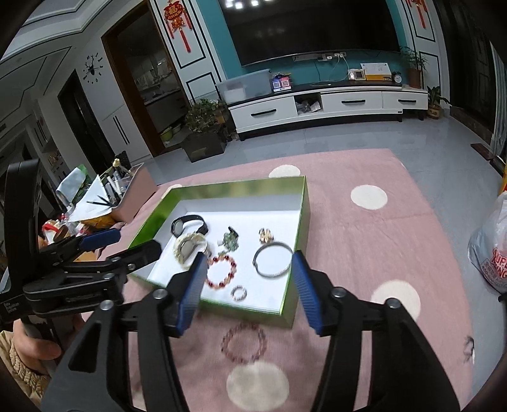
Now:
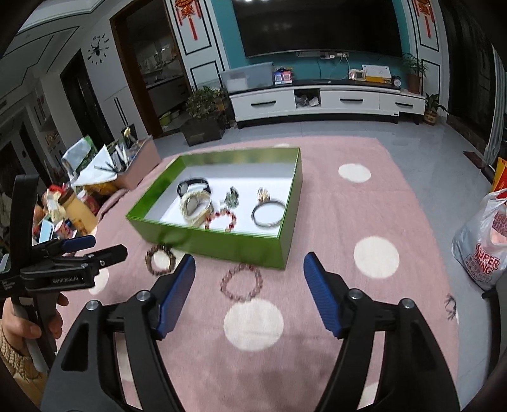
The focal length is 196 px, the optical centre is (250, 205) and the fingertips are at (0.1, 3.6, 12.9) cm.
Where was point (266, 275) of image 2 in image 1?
[270, 335]
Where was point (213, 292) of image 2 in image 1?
[214, 352]
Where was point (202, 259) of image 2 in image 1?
[201, 313]
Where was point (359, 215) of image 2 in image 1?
[376, 253]
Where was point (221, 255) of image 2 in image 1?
[221, 310]
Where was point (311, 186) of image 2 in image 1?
[320, 219]
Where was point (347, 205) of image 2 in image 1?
[362, 242]
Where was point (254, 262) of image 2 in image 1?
[257, 320]
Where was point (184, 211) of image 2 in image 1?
[179, 257]
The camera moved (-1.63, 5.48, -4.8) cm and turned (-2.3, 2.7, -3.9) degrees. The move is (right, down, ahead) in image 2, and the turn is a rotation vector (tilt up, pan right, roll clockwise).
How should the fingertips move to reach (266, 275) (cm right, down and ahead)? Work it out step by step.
Match in image 1: (270, 335)
Lens distortion: too large to triangulate
Depth ≈ 25.0 cm
Right of the camera ≈ 2.0 cm
Down from the camera ≈ 9.3 cm
Offset = (right, down, depth) - fingertips = (2.0, 9.3, 25.0) - (0.1, 3.6, 12.9) = (1.9, 5.7, 12.1) cm
Between the fingers? no
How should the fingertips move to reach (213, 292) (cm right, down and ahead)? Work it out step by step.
Match in image 1: (214, 352)
Lens distortion: too large to triangulate
Depth ≈ 24.5 cm
Right of the camera ≈ -5.1 cm
Down from the camera ≈ 11.9 cm
Offset = (right, down, depth) - fingertips = (-5.1, 11.9, 24.5) - (0.1, 3.6, 12.9) = (-5.2, 8.3, 11.6) cm
Between the fingers? no
